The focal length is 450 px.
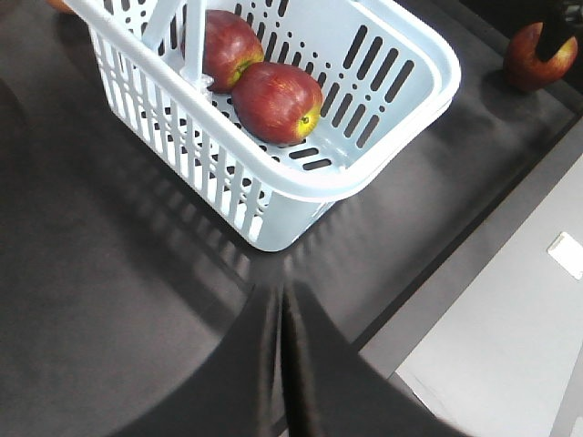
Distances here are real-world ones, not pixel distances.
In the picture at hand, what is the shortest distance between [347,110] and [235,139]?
0.198 metres

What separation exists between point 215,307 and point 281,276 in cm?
6.1

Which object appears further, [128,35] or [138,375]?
[138,375]

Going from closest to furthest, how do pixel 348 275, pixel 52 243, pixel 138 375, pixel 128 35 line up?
1. pixel 128 35
2. pixel 138 375
3. pixel 52 243
4. pixel 348 275

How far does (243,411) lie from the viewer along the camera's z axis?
0.208ft

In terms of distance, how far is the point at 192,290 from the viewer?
13.86 inches

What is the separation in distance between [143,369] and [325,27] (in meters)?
0.305

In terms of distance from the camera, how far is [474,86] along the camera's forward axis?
55.6 centimetres

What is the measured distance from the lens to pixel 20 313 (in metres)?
0.315

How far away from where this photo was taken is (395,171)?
0.463 metres

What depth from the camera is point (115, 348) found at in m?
0.317

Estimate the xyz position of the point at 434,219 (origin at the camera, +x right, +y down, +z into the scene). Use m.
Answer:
(0.151, 0.018, 0.443)

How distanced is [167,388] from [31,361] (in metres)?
0.090

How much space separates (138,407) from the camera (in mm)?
300

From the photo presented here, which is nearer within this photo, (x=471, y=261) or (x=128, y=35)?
(x=128, y=35)

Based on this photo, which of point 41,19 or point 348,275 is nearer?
point 348,275

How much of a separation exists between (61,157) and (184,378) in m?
0.214

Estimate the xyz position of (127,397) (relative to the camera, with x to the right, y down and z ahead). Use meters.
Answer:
(-0.100, 0.130, 0.302)

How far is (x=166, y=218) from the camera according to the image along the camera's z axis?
381mm

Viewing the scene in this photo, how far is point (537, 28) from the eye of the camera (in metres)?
0.508

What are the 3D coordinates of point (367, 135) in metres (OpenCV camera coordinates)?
(0.085, -0.064, 0.438)

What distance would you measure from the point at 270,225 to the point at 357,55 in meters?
0.169

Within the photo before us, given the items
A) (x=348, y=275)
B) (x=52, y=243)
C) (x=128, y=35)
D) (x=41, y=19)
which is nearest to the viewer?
(x=128, y=35)
